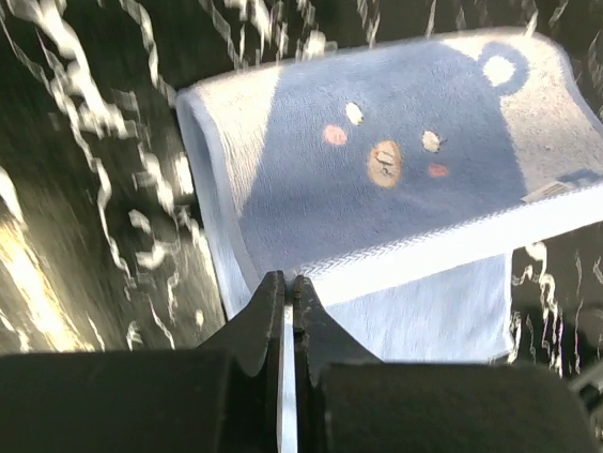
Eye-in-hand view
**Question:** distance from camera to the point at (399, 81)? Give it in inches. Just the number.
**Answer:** 10.4

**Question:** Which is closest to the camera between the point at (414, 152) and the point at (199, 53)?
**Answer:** point at (199, 53)

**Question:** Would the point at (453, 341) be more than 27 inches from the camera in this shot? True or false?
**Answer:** False.

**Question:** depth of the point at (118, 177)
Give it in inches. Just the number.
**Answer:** 8.5

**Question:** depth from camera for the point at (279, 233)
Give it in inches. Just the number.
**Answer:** 8.8

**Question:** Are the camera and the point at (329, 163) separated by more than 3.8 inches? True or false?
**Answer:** True.

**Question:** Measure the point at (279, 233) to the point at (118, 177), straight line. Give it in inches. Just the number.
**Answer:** 3.5

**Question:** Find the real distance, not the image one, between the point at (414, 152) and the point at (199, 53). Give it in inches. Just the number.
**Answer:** 5.4

